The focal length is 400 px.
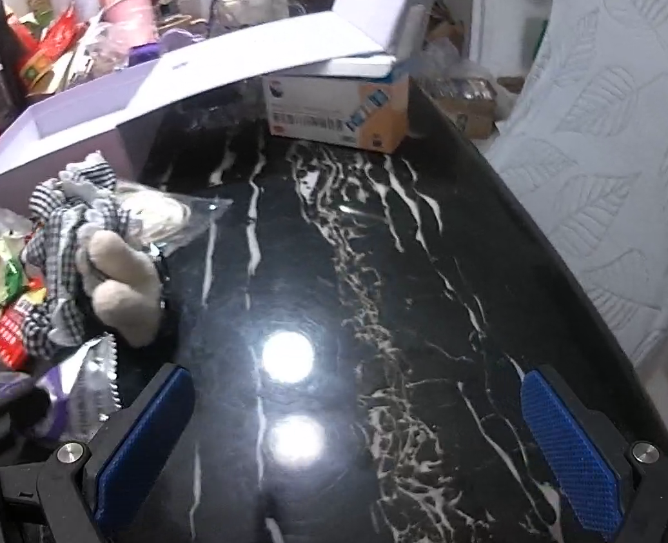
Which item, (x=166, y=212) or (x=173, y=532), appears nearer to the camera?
(x=173, y=532)

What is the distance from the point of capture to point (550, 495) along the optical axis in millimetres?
127

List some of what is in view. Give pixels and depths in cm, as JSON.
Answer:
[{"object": "small carton", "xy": [340, 107], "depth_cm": 29.3}, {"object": "purple box", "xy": [64, 131], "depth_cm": 43.2}]

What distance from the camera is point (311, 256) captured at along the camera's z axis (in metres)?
0.235

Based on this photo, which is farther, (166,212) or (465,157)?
(465,157)

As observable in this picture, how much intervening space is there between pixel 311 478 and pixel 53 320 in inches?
5.59

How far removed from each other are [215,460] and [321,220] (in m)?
0.160

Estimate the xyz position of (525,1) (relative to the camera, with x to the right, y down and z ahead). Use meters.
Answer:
(0.970, -1.384, 1.519)

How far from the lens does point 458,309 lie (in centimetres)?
19.9

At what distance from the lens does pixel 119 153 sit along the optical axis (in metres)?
0.287

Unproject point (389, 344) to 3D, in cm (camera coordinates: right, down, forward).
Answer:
(2.6, 3.6, 19.0)

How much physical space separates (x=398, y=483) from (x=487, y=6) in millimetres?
2118

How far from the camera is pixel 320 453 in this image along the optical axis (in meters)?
0.156

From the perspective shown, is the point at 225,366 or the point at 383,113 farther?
the point at 383,113

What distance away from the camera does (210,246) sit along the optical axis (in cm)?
25.1

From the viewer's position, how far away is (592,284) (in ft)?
1.278

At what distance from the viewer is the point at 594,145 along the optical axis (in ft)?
1.284

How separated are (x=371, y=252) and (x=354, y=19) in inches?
10.21
